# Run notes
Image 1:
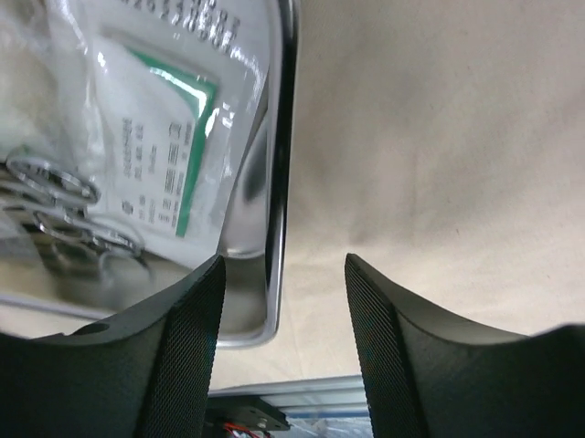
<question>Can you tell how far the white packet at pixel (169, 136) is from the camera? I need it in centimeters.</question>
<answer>About 13.0 centimetres.</answer>
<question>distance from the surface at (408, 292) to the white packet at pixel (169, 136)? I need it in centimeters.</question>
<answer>About 9.8 centimetres.</answer>
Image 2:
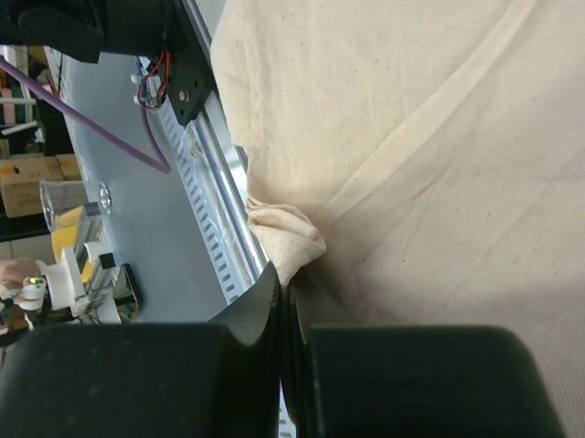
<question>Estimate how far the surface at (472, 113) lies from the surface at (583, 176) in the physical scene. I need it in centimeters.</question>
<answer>About 3.6 centimetres.</answer>
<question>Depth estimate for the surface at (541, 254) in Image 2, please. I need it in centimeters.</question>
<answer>About 11.0 centimetres.</answer>
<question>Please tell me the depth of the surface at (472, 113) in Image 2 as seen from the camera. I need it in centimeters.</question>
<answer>About 11.4 centimetres.</answer>
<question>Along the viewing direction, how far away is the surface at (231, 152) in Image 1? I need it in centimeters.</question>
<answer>About 13.2 centimetres.</answer>
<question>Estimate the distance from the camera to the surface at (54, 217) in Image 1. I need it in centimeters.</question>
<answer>About 16.5 centimetres.</answer>
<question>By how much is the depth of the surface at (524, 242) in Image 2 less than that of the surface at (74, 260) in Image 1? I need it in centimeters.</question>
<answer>6.6 centimetres.</answer>
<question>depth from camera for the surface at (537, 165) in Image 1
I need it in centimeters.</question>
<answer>About 11.5 centimetres.</answer>
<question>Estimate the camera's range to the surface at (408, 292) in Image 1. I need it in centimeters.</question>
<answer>About 10.3 centimetres.</answer>
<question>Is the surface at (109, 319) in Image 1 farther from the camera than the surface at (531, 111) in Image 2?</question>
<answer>Nope.</answer>
